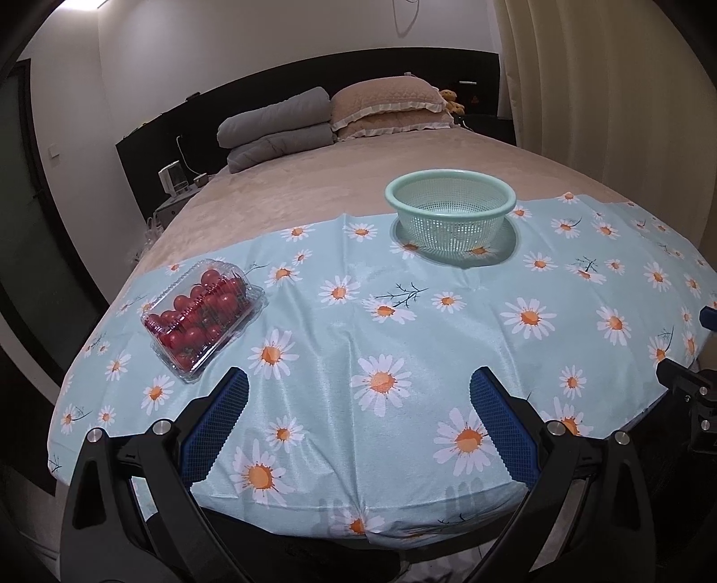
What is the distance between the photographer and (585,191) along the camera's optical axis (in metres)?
0.513

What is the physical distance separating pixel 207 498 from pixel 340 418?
0.548 feet

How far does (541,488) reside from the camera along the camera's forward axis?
0.042 meters

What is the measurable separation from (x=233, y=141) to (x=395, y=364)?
1468 millimetres

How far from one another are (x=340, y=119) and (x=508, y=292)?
138.8cm

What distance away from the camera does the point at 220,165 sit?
5.246 feet

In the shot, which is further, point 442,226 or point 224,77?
point 224,77

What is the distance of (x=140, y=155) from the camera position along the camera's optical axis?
4.677 ft

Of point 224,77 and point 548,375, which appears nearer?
point 548,375

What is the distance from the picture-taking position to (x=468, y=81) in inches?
56.87

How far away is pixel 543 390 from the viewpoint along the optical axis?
8.33 inches

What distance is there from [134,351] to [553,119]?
196.6 centimetres

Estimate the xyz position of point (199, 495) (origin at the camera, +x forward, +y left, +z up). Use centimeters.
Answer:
(18.6, 15.9, -20.4)

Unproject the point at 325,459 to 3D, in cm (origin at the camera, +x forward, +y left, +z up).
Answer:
(21.2, 2.9, -14.8)

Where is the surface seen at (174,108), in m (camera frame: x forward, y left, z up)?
(1.298, 1.285, 1.288)

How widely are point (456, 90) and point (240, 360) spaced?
2.097m

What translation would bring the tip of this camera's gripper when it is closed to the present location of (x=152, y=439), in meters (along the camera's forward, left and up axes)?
(-0.074, 0.061, -0.009)

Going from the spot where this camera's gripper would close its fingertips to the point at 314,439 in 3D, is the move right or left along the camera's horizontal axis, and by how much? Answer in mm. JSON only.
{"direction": "left", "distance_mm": 39}

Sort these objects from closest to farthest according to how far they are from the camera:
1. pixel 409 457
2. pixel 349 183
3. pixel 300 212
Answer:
pixel 409 457 → pixel 300 212 → pixel 349 183

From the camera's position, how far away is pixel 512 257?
1.197 ft

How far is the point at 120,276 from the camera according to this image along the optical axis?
1.415 meters

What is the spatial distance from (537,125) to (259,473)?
196.0 cm

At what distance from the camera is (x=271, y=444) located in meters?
0.223

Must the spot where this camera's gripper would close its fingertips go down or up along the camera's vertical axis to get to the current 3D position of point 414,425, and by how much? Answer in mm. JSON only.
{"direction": "down", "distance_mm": 82}

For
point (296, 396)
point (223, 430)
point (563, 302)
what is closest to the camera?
point (223, 430)

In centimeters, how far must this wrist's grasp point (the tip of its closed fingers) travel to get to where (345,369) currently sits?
14.2

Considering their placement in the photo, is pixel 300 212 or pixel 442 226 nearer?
pixel 442 226
